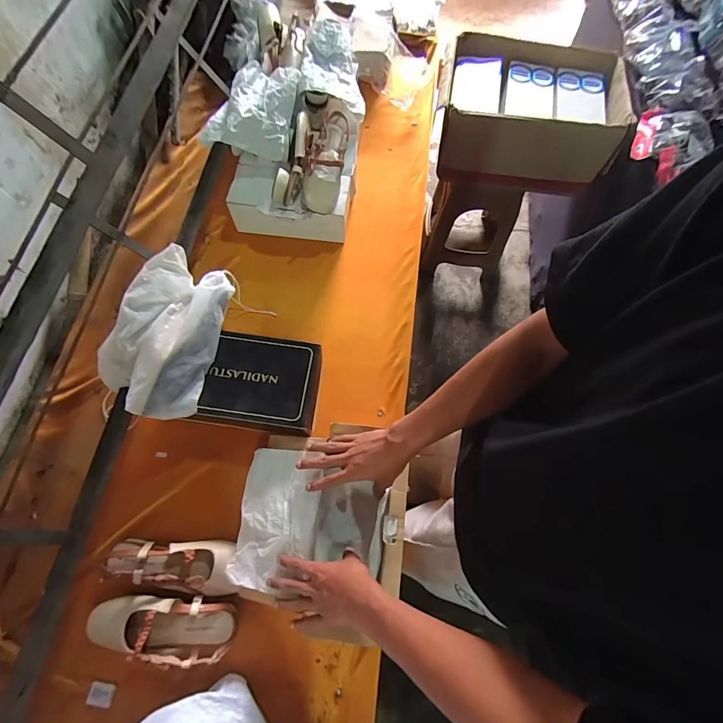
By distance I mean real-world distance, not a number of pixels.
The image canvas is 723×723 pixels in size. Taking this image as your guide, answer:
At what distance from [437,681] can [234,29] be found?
156.0 cm

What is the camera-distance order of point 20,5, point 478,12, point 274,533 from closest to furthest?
1. point 274,533
2. point 20,5
3. point 478,12

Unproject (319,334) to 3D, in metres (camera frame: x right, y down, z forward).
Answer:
(-0.094, -0.061, 0.812)

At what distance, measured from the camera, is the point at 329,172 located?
79.2cm

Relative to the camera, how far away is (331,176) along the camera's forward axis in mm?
796

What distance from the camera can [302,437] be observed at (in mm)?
657

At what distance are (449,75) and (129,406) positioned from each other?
4.011 ft

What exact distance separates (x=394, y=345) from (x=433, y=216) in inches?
45.03

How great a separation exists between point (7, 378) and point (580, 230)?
1.489 m

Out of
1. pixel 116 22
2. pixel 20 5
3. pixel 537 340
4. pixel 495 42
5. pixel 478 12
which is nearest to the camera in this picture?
pixel 537 340

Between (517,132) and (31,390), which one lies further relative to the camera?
(517,132)

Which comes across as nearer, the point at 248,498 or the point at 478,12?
the point at 248,498

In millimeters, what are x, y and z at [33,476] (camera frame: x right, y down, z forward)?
(-608, 213, 672)

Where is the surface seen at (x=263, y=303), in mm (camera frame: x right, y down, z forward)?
(-223, -132, 823)

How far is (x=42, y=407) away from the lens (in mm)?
704

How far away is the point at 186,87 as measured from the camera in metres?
1.067

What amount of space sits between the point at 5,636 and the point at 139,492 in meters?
0.285

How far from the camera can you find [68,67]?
80.2 centimetres

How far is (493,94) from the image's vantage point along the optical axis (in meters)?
1.123

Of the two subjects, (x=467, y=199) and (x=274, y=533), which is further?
(x=467, y=199)

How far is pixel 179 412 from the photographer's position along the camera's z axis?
2.016 feet

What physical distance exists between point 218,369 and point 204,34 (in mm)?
1106

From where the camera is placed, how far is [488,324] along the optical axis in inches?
61.41
